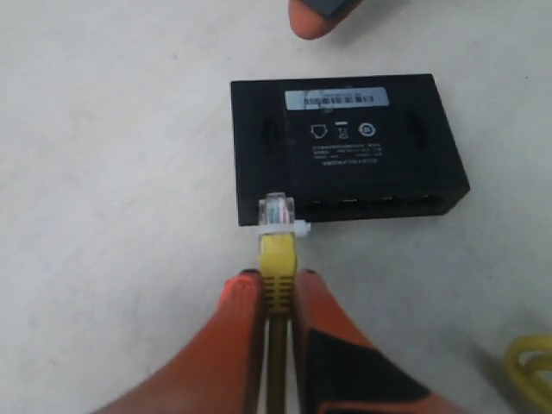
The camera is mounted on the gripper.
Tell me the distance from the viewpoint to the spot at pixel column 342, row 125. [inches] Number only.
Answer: 6.3
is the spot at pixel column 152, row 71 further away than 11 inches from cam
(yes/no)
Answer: no
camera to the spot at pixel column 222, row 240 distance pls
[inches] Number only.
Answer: 6.3
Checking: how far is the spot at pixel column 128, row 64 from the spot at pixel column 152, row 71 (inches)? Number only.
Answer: 0.5
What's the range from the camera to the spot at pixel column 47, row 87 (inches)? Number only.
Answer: 7.4
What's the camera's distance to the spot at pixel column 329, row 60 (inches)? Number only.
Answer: 8.1
